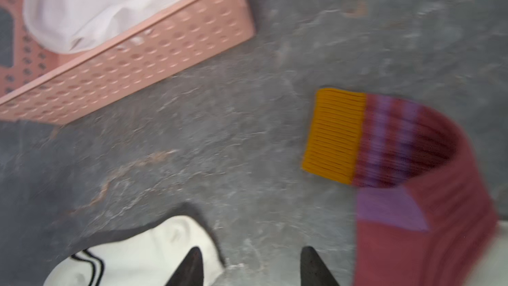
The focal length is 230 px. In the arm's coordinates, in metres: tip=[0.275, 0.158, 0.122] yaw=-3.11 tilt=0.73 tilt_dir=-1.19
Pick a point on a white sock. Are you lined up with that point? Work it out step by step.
White sock: pixel (106, 285)
Going straight down, the gripper lands at: (288, 222)
Gap right in the image ≈ -0.190 m
Gap up in the image ≈ -0.067 m
Image right, in the arm's axes = (cos(yaw), sin(yaw)) = (cos(-3.11), sin(-3.11)) = (-1.000, -0.032)
Image up, in the arm's axes = (-sin(yaw), cos(yaw)) = (0.032, -1.000)
Move = gap right × image right + gap up × image up = -0.190 × (-1.000, -0.032) + (-0.067) × (0.032, -1.000) = (0.188, 0.073) m
New position = tip + move = (0.275, 0.158) + (0.188, 0.073) = (0.463, 0.231) m
Length of the move = √(0.188² + 0.073²) = 0.202 m
Lined up (within 0.02 m)? 0.202 ≥ 0.02, so no
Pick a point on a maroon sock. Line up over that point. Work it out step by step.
Maroon sock: pixel (426, 214)
Going straight down, the gripper lands at: (288, 222)
Gap right in the image ≈ 0.096 m
Gap up in the image ≈ 0.013 m
Image right, in the arm's axes = (cos(yaw), sin(yaw)) = (cos(-3.11), sin(-3.11)) = (-1.000, -0.032)
Image up, in the arm's axes = (-sin(yaw), cos(yaw)) = (0.032, -1.000)
Move = gap right × image right + gap up × image up = 0.096 × (-1.000, -0.032) + 0.013 × (0.032, -1.000) = (-0.096, -0.016) m
New position = tip + move = (0.275, 0.158) + (-0.096, -0.016) = (0.179, 0.142) m
Length of the move = √((-0.096)² + (-0.016)²) = 0.097 m
Lined up before moving (within 0.02 m)? 0.097 ≥ 0.02, so no
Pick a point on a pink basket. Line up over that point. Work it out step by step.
Pink basket: pixel (51, 87)
Going straight down, the gripper lands at: (288, 222)
Gap right in the image ≈ -0.208 m
Gap up in the image ≈ 0.111 m
Image right, in the arm's axes = (cos(yaw), sin(yaw)) = (cos(-3.11), sin(-3.11)) = (-1.000, -0.032)
Image up, in the arm's axes = (-sin(yaw), cos(yaw)) = (0.032, -1.000)
Move = gap right × image right + gap up × image up = -0.208 × (-1.000, -0.032) + 0.111 × (0.032, -1.000) = (0.212, -0.104) m
New position = tip + move = (0.275, 0.158) + (0.212, -0.104) = (0.487, 0.054) m
Length of the move = √(0.212² + (-0.104)²) = 0.236 m
Lined up before moving (within 0.02 m)? 0.236 ≥ 0.02, so no
